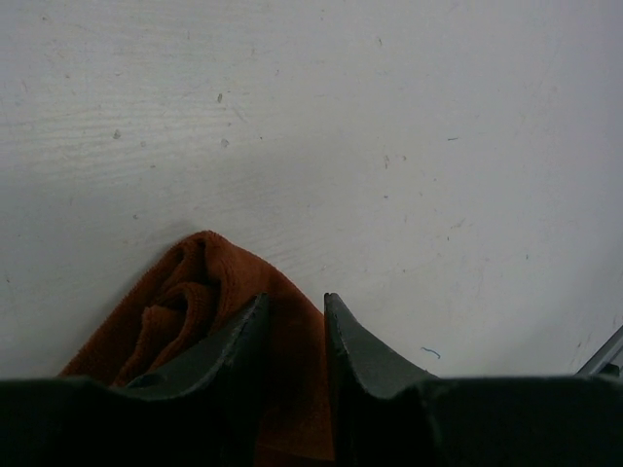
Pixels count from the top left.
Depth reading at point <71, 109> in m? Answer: Roughly 0.130 m.
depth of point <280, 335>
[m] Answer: Roughly 0.152 m.
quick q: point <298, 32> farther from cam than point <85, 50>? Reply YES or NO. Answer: YES.
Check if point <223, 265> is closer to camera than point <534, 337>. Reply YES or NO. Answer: YES.
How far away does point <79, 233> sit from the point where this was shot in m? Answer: Roughly 0.135 m.
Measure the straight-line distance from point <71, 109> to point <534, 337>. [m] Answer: Roughly 0.384 m.
